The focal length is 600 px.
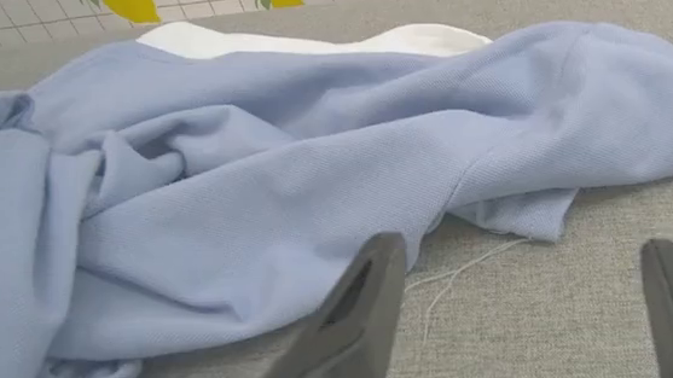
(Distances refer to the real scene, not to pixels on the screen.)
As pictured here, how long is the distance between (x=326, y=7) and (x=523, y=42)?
0.777 ft

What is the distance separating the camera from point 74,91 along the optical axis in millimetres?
305

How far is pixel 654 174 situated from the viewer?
0.21 metres

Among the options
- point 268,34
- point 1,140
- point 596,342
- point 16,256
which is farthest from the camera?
point 268,34

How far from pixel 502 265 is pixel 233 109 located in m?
0.13

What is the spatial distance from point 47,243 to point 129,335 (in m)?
0.04

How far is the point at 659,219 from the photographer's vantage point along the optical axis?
201 millimetres

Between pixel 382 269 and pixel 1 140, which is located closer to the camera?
pixel 382 269

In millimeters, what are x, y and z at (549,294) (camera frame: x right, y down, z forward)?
(71, 36, 192)

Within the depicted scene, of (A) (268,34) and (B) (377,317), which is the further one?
(A) (268,34)

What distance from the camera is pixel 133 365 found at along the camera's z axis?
8.46 inches

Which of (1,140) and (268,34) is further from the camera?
(268,34)

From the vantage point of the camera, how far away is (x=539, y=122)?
0.21m

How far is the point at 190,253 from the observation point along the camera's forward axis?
0.22m

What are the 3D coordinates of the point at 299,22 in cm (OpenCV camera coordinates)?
(-2.3, -11.3, 42.8)

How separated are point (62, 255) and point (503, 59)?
0.16 metres

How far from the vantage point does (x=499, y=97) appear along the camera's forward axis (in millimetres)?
229

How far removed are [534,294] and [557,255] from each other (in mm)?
19

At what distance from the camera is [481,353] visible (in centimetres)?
18.4

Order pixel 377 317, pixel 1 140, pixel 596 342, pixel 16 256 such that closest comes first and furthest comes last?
pixel 377 317 → pixel 596 342 → pixel 16 256 → pixel 1 140

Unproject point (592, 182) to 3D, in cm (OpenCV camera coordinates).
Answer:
(9.4, -0.2, 20.7)

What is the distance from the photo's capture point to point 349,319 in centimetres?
8.6

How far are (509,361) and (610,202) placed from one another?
0.08 metres
